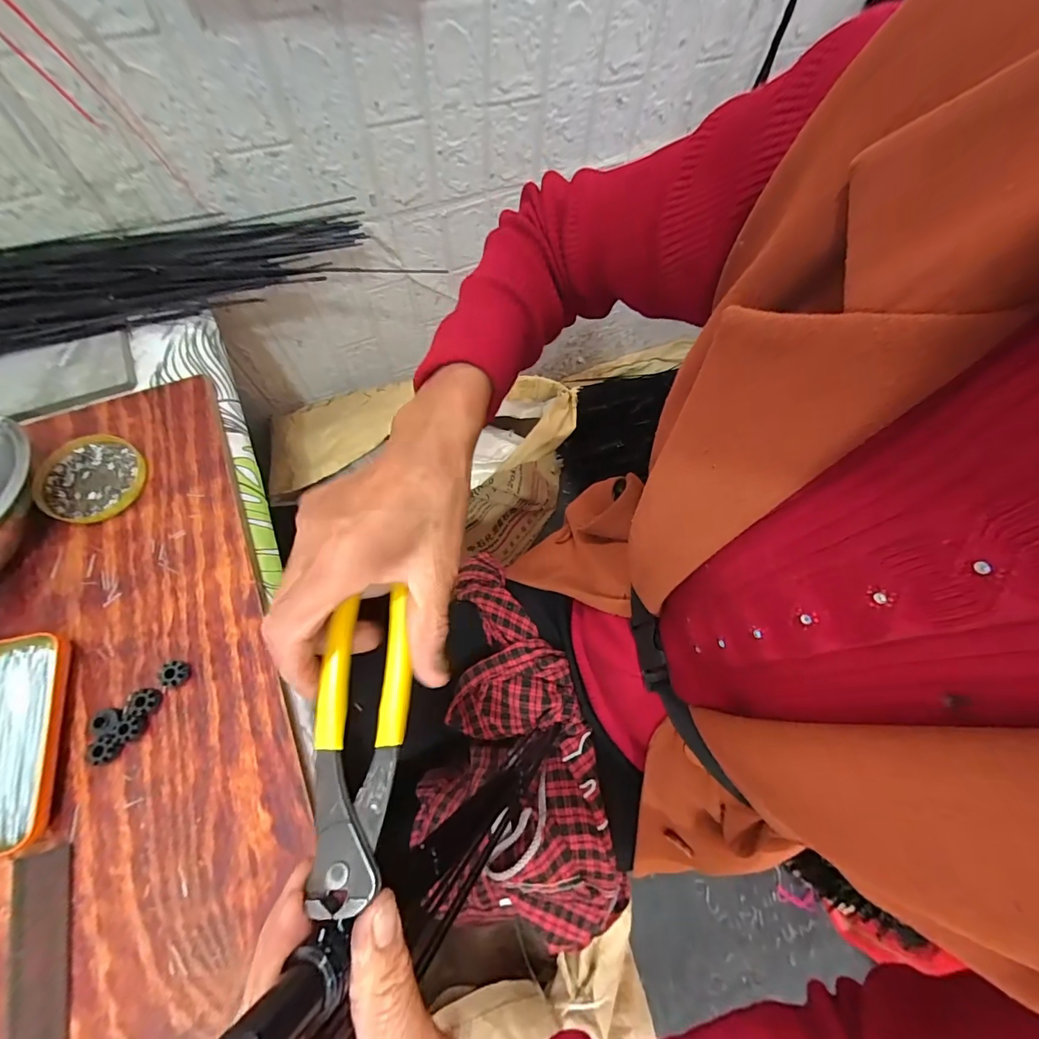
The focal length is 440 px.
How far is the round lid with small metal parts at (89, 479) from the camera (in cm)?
40.3
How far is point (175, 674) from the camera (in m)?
0.337
